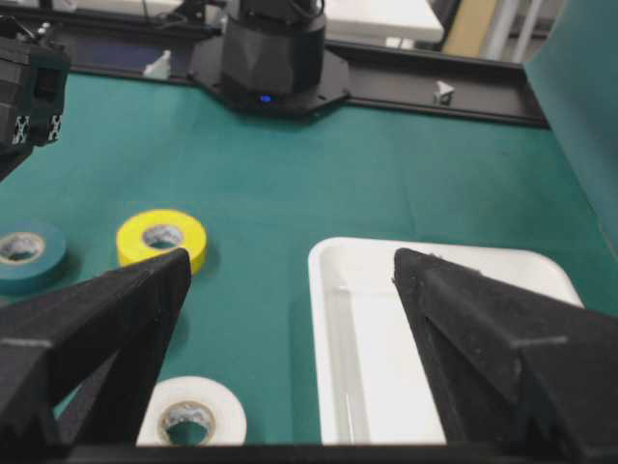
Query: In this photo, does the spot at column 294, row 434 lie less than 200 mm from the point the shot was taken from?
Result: no
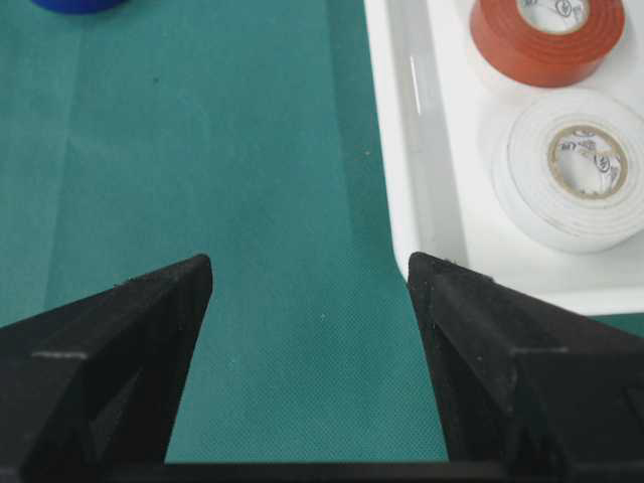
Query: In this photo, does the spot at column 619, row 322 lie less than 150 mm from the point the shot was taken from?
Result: no
